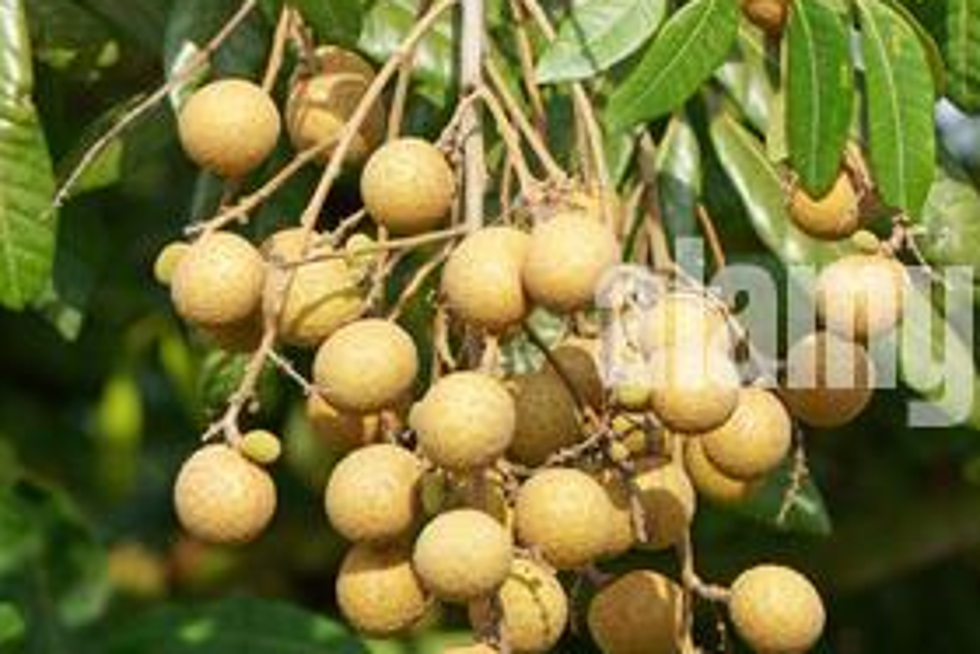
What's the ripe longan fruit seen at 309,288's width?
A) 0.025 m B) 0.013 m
A
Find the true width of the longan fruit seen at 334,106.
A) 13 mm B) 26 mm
B
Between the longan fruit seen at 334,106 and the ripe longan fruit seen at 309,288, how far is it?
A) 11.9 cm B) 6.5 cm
B
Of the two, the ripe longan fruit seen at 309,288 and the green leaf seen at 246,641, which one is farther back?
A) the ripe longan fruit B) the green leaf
B
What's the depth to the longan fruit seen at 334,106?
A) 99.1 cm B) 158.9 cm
A
